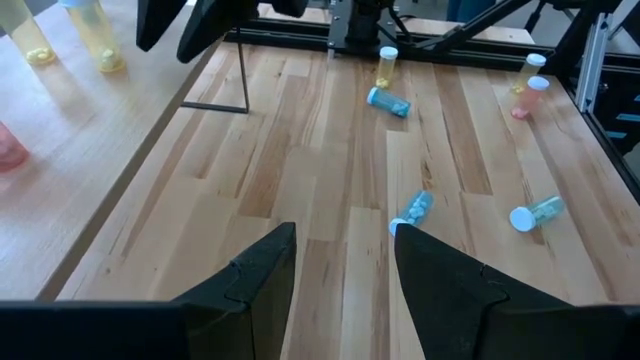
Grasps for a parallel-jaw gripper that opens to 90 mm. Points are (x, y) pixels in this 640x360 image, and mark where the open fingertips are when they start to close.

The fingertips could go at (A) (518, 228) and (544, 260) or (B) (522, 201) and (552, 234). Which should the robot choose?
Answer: B

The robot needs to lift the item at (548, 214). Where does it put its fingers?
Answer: [[524, 203], [550, 231]]

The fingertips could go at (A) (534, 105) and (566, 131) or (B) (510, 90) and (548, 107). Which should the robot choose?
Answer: B

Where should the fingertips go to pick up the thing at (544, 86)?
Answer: [[509, 87], [549, 111]]

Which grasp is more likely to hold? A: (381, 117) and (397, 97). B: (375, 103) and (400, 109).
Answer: A

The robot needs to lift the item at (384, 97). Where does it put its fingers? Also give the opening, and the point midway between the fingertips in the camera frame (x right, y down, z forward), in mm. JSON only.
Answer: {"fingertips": [[362, 99], [413, 113]], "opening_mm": 79, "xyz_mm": [100, -117, 496]}

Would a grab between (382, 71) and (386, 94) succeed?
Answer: No

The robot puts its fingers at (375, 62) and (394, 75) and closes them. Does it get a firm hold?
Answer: Yes

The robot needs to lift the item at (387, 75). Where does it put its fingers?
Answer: [[371, 66], [399, 71]]

